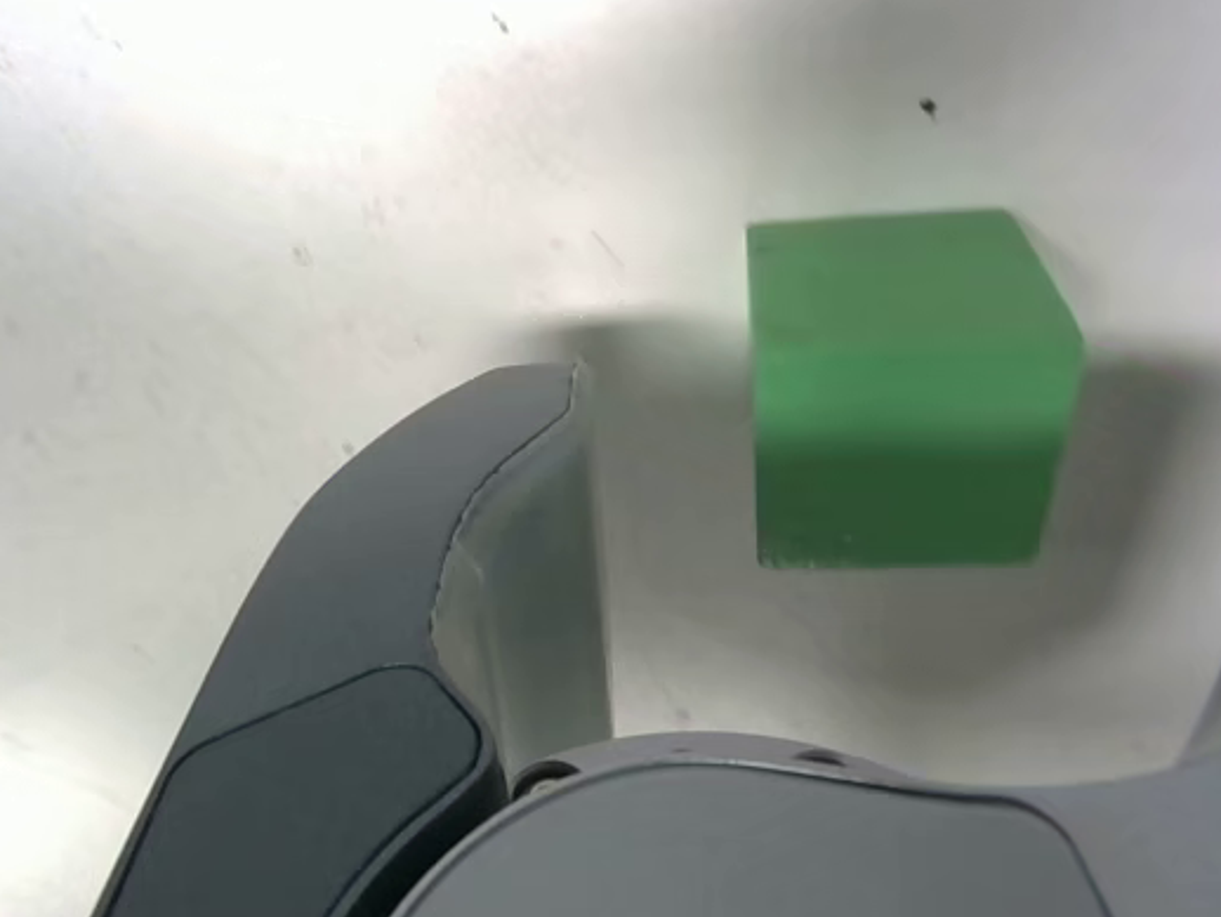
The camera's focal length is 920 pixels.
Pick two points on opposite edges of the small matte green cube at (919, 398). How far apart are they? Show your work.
Actual size ≈ 5.4 cm
Endpoints: (913, 212), (925, 565)
Size in the image = √((925 − 913)² + (565 − 212)²) = 353 px
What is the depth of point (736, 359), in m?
0.165
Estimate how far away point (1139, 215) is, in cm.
14.1
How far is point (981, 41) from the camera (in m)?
0.129
